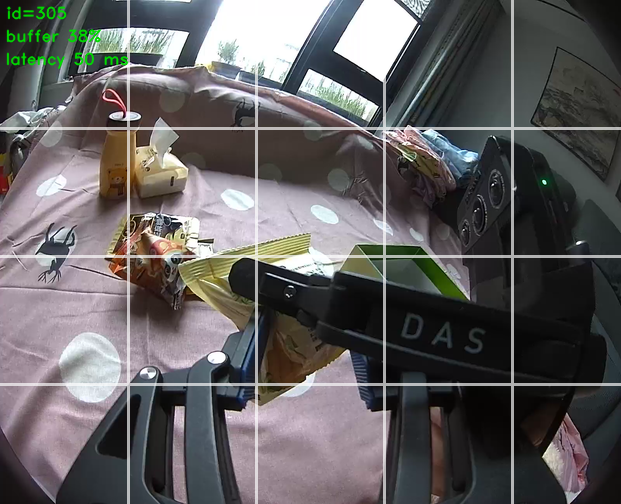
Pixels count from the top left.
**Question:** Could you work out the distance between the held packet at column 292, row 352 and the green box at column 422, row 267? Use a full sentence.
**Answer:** A straight line from the held packet at column 292, row 352 to the green box at column 422, row 267 would be 16.0 inches long.

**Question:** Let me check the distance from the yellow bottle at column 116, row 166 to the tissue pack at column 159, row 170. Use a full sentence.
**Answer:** From the yellow bottle at column 116, row 166 to the tissue pack at column 159, row 170 it is 3.1 inches.

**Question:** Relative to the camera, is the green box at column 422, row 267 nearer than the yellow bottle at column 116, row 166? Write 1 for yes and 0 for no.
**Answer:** 0

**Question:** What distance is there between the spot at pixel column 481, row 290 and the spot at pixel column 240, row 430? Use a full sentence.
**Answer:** distance from the spot at pixel column 481, row 290 to the spot at pixel column 240, row 430 is roughly 8.0 inches

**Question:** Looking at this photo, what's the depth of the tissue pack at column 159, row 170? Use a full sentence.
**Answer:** The z-distance from the camera to the tissue pack at column 159, row 170 is 12.3 inches.

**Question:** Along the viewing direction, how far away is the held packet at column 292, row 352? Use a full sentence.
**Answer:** The scene depth at the held packet at column 292, row 352 is 4.5 inches.

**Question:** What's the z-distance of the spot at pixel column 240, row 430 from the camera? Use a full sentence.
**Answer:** The image puts the spot at pixel column 240, row 430 at a depth of 6.0 inches.

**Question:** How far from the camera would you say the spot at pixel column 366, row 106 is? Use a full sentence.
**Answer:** Measured from the camera, the spot at pixel column 366, row 106 is 53.2 inches away.

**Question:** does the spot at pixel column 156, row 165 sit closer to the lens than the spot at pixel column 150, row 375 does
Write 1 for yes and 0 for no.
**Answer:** 0

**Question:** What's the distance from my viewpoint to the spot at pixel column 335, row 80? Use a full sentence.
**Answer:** The camera is separated from the spot at pixel column 335, row 80 by 43.0 inches.

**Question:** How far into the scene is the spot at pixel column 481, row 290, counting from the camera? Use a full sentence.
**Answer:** The spot at pixel column 481, row 290 lies at roughly 3.7 inches from the camera.

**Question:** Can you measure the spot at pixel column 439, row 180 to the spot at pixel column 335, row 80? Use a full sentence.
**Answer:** From the spot at pixel column 439, row 180 to the spot at pixel column 335, row 80 it is 32.7 inches.

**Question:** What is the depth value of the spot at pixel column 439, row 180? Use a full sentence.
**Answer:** The spot at pixel column 439, row 180 sits 32.6 inches from the camera.

